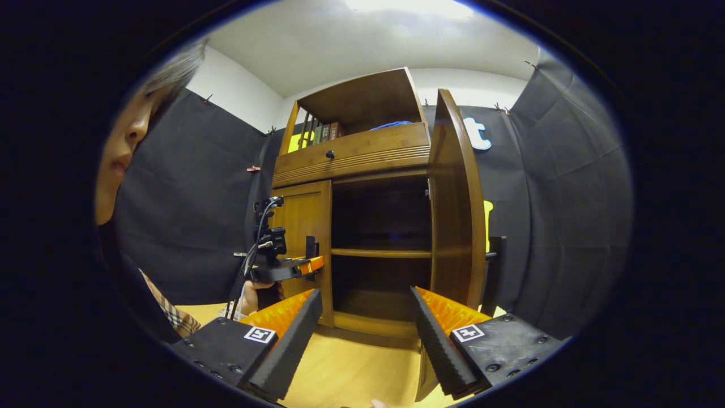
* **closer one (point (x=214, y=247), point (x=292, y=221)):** Point (x=292, y=221)
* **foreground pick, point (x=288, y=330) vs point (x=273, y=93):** Point (x=288, y=330)
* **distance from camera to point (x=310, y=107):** 811 mm
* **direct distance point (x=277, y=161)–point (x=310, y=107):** 449 mm
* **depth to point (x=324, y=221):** 498 mm
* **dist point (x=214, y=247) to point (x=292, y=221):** 777 mm
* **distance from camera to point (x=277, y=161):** 635 mm
